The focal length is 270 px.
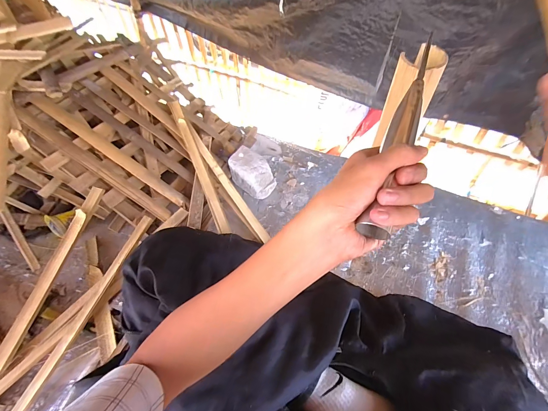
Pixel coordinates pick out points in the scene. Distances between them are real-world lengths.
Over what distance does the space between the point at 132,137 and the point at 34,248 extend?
37.1cm

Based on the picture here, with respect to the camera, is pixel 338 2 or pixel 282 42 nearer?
pixel 338 2

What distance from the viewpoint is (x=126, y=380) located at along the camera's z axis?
0.276 metres

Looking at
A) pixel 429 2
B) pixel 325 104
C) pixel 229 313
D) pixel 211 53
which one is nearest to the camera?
pixel 229 313

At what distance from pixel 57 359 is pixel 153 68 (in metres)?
0.872

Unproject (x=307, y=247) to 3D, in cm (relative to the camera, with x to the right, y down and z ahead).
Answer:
(3.1, 3.8, 25.1)

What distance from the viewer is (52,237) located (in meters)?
0.737

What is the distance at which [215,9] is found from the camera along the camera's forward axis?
1340mm

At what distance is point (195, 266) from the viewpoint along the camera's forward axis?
0.542 meters

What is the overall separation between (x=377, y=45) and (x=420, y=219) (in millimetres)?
678

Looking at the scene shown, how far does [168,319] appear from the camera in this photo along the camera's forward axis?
12.76 inches

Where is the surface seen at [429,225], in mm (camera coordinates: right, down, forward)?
(463, 59, 813)

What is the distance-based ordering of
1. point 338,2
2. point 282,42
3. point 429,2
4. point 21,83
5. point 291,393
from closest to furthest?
point 291,393 → point 21,83 → point 429,2 → point 338,2 → point 282,42

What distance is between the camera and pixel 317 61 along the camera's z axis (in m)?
1.217

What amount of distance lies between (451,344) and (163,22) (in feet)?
7.397

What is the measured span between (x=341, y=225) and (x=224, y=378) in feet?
1.064

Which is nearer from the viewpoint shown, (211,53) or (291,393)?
(291,393)

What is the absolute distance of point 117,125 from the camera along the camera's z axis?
0.788 m

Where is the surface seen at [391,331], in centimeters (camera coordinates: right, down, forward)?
(23.2, 24.9, 54.1)

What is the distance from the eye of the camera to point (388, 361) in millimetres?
490

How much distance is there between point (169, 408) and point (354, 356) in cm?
31.4

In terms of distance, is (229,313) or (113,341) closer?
(229,313)

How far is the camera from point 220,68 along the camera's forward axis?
5.837 ft
